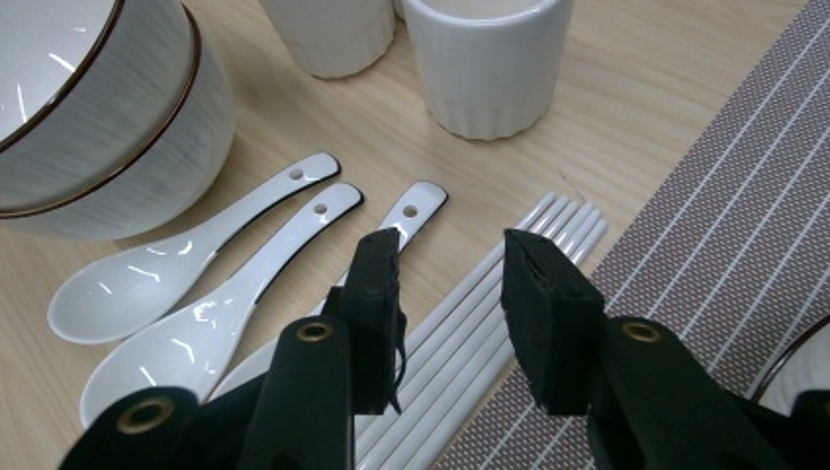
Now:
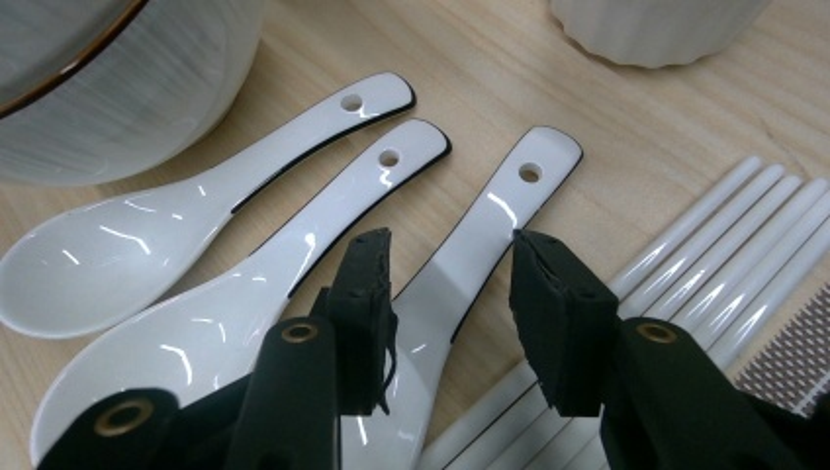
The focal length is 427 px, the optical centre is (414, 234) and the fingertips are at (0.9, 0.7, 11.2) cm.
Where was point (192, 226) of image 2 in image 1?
[190, 263]
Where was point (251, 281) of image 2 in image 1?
[229, 295]
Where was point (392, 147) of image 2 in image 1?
[322, 201]
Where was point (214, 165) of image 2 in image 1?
[204, 221]
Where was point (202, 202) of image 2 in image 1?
[197, 246]
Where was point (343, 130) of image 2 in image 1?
[291, 192]
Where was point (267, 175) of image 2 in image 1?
[240, 225]
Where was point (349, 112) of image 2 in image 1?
[295, 180]
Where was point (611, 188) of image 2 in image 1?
[467, 218]
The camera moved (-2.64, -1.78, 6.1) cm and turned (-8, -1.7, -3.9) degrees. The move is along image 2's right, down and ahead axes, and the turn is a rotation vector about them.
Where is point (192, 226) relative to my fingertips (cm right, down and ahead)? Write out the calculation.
Same point in image 1: (190, 263)
Lens distortion: small
Corrected for the turn = (190, 263) rotated by (8, 1.7, 3.9) degrees = (206, 189)
Shift in y = 189 - 226 = -37 px
Pixels from centre = 189 - 234 = -45 px
Depth = (focal length · move down - pixels from centre · move ahead) / shift = (427 · (-1.78) - (-45) · 6.1) / (-37) = (-760.06 - (-274.5)) / (-37) = -485.56 / (-37) = 13.1 cm
Right of the camera = (x - centre x) · depth / focal length = (192 - 414) · 13.1 / 427 = -6.8 cm
Down from the camera = (y - centre y) · depth / focal length = (226 - 234) · 13.1 / 427 = -0.2 cm
From the fingertips = (right, down, depth) - fingertips = (-6.8, -0.2, 13.1) - (0.9, 0.7, 11.2) = (-7.7, -0.9, 1.9) cm
Would closing now pinch that exact spot? no
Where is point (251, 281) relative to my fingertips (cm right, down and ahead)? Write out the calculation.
Same point in image 1: (229, 295)
Lens distortion: small
Corrected for the turn = (229, 295) rotated by (8, 1.7, 3.9) degrees = (244, 223)
Shift in y = 223 - 281 = -58 px
Pixels from centre = 223 - 234 = -11 px
Depth = (focal length · move down - pixels from centre · move ahead) / shift = (427 · (-1.78) - (-11) · 6.1) / (-58) = (-760.06 - (-67.1)) / (-58) = -692.96 / (-58) = 11.9 cm
Right of the camera = (x - centre x) · depth / focal length = (251 - 414) · 11.9 / 427 = -4.5 cm
Down from the camera = (y - centre y) · depth / focal length = (281 - 234) · 11.9 / 427 = 1.3 cm
From the fingertips = (right, down, depth) - fingertips = (-4.5, 1.3, 11.9) - (0.9, 0.7, 11.2) = (-5.4, 0.6, 0.7) cm
Would closing now pinch that exact spot? no
